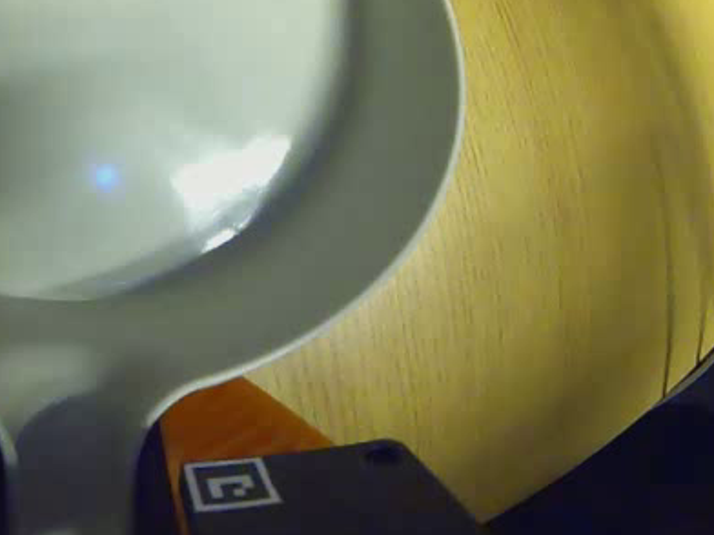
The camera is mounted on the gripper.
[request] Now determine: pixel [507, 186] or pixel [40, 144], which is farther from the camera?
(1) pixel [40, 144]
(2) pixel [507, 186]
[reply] 2
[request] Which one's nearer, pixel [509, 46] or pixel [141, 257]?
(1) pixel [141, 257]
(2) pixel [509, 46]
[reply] 1
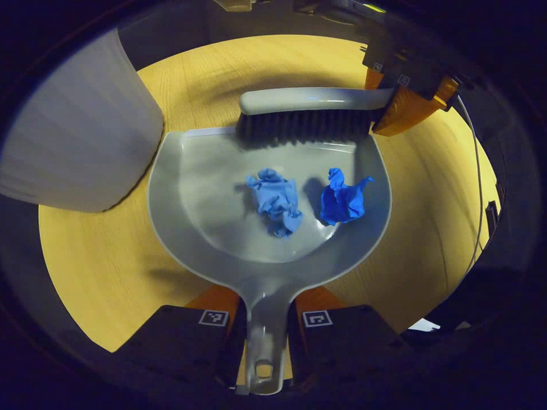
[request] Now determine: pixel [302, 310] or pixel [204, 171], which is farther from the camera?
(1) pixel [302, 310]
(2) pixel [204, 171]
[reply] 2
